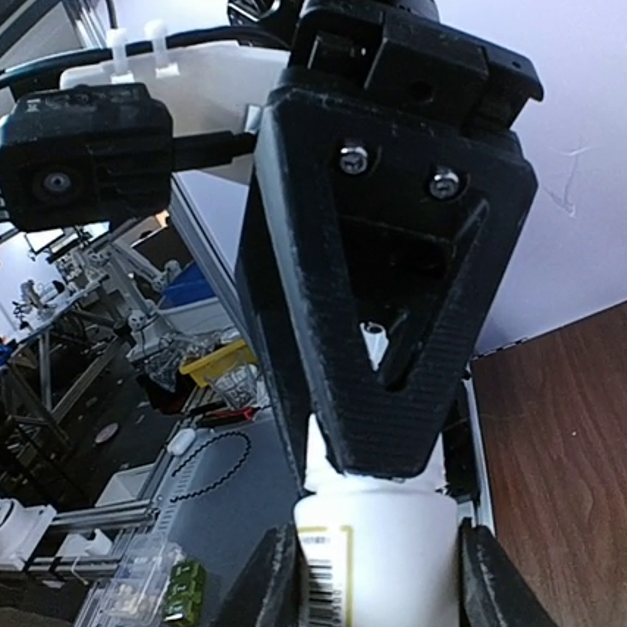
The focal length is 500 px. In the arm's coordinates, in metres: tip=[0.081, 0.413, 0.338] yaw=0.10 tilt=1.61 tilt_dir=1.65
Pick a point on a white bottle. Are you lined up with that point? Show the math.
White bottle: pixel (373, 580)
Spot straight below the gripper: (380, 549)
Gap right in the picture ≈ 0.004 m
Gap up in the picture ≈ -0.017 m
Picture right, in the arm's axes = (cos(yaw), sin(yaw)) = (cos(0.10), sin(0.10)) = (0.995, 0.100)
Picture up, in the arm's axes = (-sin(yaw), cos(yaw)) = (-0.100, 0.995)
Move = gap right · picture right + gap up · picture up = 0.004 · (0.995, 0.100) + (-0.017) · (-0.100, 0.995) = (0.006, -0.017) m
Target = tip + move = (0.081, 0.413) + (0.006, -0.017) = (0.087, 0.396) m
Length of the move = √(0.006² + (-0.017)²) = 0.018 m
Lined up (within 0.02 m)? 0.018 < 0.02, so yes
